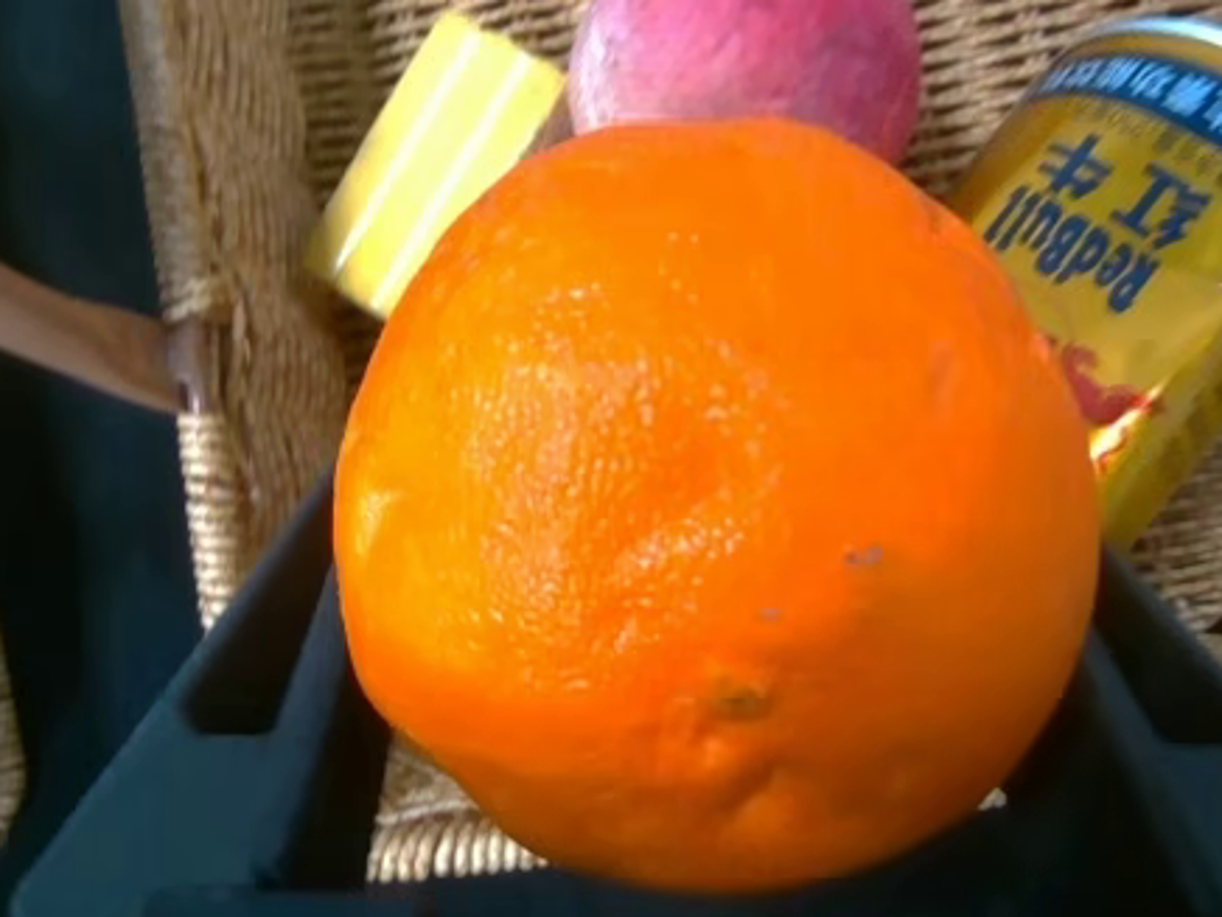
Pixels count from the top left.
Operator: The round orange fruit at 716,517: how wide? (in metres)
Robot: 0.064 m.
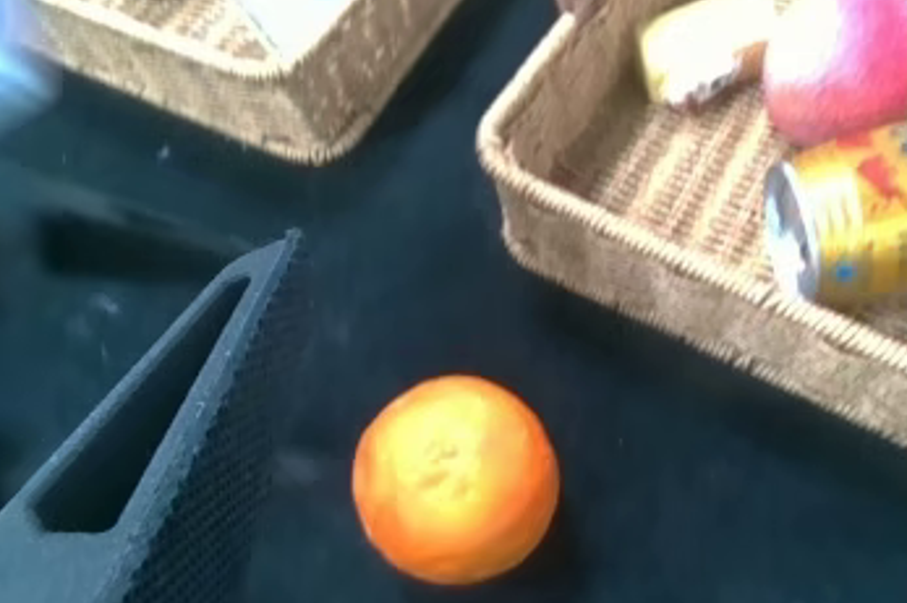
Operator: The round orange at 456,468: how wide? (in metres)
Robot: 0.069 m.
